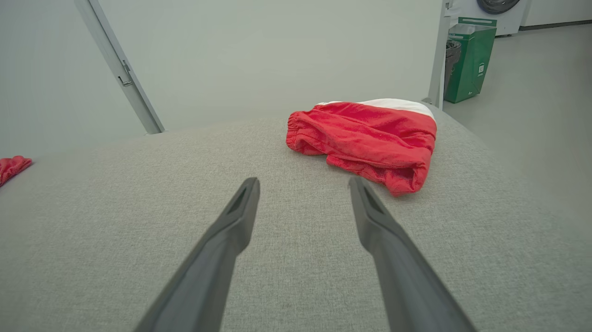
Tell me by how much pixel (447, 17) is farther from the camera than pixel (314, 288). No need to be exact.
~41 cm
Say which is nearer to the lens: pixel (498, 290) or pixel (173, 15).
Pixel (498, 290)
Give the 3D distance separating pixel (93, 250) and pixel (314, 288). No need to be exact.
~24 cm
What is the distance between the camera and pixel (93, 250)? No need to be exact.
~24 cm
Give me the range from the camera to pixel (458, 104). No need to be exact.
~125 cm
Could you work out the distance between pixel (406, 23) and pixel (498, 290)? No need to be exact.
~64 cm
